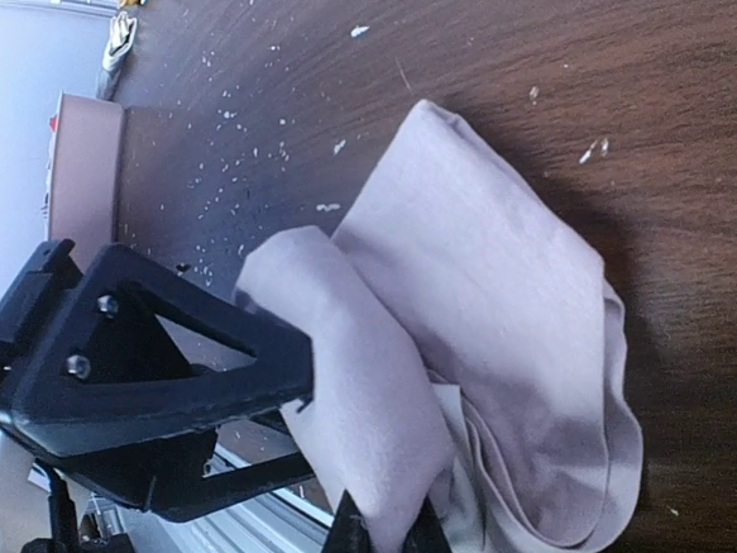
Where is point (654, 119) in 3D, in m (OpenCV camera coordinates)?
(0.059, -0.033, 0.071)

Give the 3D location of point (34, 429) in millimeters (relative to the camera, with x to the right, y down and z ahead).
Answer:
(-84, 38, 81)

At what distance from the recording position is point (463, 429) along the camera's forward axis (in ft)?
0.282

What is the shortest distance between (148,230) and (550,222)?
327 mm

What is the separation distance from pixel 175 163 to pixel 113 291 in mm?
196

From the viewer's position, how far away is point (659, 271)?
2.88 inches

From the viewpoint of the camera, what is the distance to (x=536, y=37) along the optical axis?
89 millimetres

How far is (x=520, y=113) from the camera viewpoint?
95 mm

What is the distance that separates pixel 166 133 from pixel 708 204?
333mm

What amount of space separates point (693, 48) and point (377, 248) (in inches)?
3.61

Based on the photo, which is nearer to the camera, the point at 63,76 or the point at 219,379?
the point at 219,379

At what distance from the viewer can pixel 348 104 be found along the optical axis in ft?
0.460

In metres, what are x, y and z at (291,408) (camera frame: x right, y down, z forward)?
(-0.021, 0.035, 0.109)

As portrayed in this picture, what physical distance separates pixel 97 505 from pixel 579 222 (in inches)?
37.59

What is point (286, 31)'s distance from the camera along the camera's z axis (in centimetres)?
17.0

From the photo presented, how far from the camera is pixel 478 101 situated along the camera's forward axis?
10.3 cm

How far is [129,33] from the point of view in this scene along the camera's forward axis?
1.501ft

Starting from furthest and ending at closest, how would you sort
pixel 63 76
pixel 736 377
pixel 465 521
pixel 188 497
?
pixel 63 76, pixel 188 497, pixel 465 521, pixel 736 377

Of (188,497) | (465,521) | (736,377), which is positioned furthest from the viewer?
(188,497)

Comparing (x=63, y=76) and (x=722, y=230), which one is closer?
(x=722, y=230)

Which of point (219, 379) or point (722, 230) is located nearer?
point (722, 230)

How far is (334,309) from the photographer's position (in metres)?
0.101

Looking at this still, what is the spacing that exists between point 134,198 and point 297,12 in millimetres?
284
